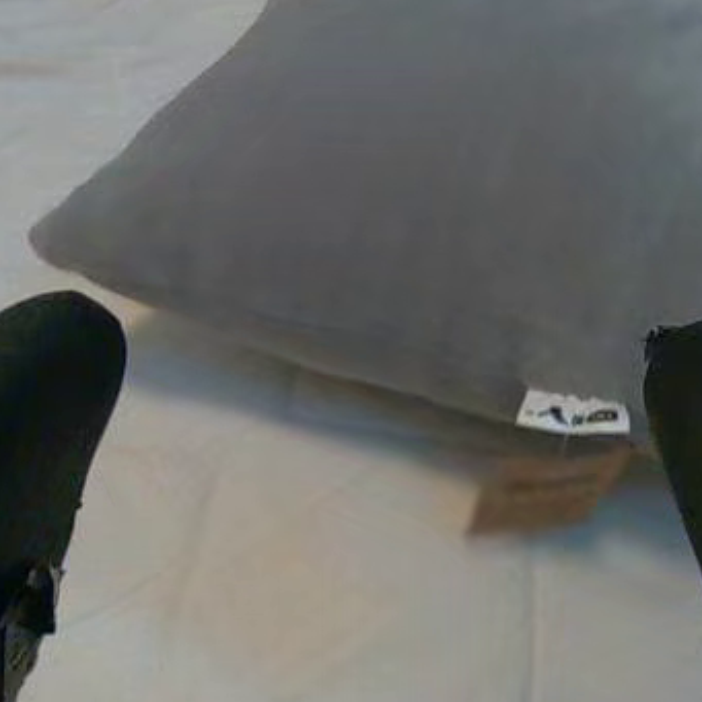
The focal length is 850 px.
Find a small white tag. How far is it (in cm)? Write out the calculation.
Pixel: (569, 414)
Opposite edges: (519, 407), (629, 423)
Apparent size = sqrt((629 - 519)^2 + (423 - 407)^2) = 111 px
Real size ≈ 2.8 cm
Distance = focal length * real size / apparent size = 850 * 2.8 / 111 = 21.4 cm
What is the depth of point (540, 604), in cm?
26.1
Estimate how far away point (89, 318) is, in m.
0.094
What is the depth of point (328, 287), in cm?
24.5
